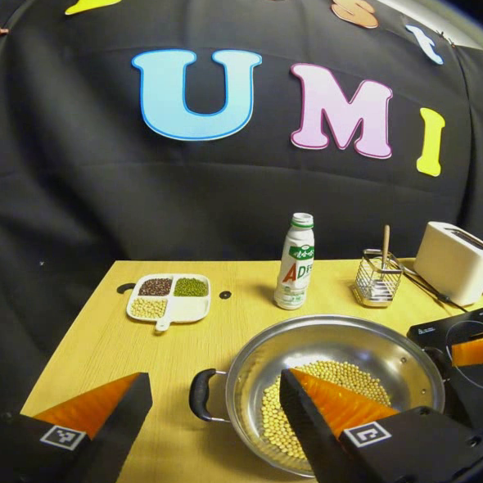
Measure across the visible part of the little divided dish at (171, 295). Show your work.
Real size: about 15.8 cm
Edges: (128, 302), (209, 302)
Size in pixels = 209 - 128 = 81 px
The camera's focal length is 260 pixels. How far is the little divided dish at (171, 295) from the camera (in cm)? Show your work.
Distance = focal length * real size / size in pixels = 260 * 15.8 / 81 = 50.7 cm
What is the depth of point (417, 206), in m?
0.695
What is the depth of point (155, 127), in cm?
56.0
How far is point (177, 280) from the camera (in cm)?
55.5
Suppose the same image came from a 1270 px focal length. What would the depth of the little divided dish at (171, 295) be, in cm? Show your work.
Distance = focal length * real size / size in pixels = 1270 * 15.8 / 81 = 247.7 cm
